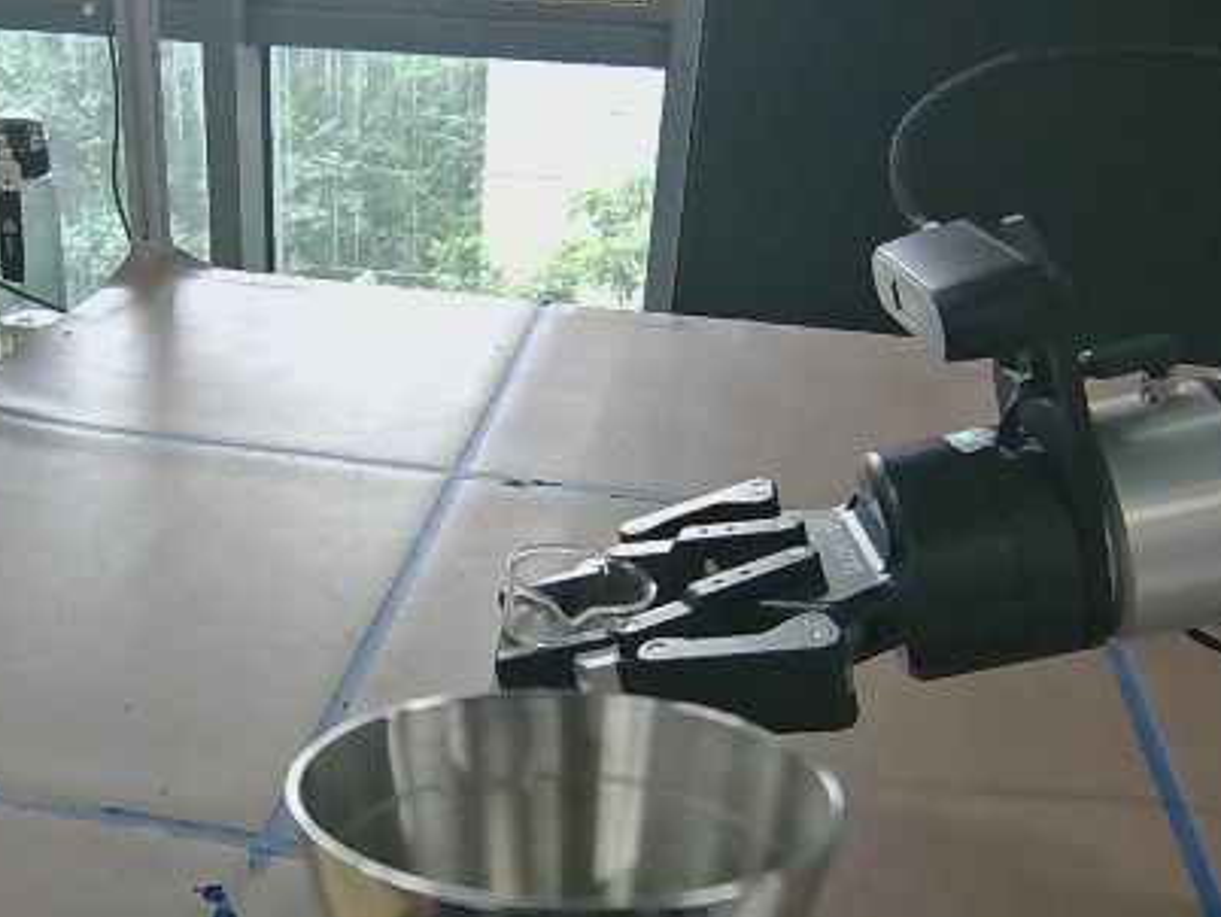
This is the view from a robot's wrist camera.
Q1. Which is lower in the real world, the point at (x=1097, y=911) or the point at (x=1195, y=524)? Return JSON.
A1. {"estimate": "point at (x=1097, y=911)"}

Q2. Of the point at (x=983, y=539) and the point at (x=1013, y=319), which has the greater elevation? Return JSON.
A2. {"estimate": "point at (x=1013, y=319)"}

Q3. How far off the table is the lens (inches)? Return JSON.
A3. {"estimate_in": 15.7}

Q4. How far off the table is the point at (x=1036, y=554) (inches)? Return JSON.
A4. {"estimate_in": 8.6}

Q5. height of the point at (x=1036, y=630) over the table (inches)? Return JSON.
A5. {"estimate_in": 7.6}

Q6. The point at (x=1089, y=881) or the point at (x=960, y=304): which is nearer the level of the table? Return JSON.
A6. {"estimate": "point at (x=1089, y=881)"}

